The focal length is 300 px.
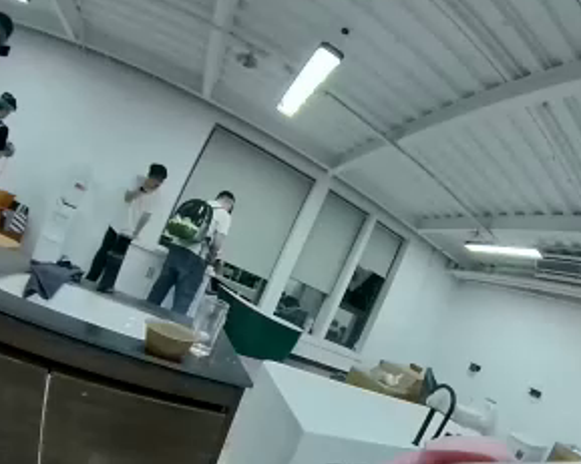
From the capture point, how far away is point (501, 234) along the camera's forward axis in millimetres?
3412

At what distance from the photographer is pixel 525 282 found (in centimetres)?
365.3

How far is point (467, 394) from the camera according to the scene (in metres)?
3.830

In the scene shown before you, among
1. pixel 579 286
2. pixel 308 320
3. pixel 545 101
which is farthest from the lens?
pixel 308 320

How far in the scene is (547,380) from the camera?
9.452ft

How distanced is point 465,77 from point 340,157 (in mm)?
2275

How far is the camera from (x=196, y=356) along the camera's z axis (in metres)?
0.637

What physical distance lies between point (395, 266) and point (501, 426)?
10.135ft

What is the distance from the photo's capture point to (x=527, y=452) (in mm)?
2124

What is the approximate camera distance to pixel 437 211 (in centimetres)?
431.3

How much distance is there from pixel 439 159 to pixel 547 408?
11.607 ft

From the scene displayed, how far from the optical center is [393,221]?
4929 millimetres

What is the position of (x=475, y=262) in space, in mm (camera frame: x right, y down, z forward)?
(3272, 398, 4835)

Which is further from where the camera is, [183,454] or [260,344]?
[260,344]

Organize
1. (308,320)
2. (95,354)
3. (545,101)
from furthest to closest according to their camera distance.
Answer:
(308,320)
(545,101)
(95,354)

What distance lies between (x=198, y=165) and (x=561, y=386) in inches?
223.78

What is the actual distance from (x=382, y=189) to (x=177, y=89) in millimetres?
3153

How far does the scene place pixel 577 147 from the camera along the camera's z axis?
5.954 ft

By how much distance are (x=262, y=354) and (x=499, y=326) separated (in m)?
3.737

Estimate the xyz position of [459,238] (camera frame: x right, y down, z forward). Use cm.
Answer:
(273.1, -1.1, 457.2)

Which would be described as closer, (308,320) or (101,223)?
(101,223)

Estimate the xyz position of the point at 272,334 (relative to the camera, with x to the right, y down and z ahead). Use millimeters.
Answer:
(-243, 1239, 3584)

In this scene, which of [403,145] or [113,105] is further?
[113,105]
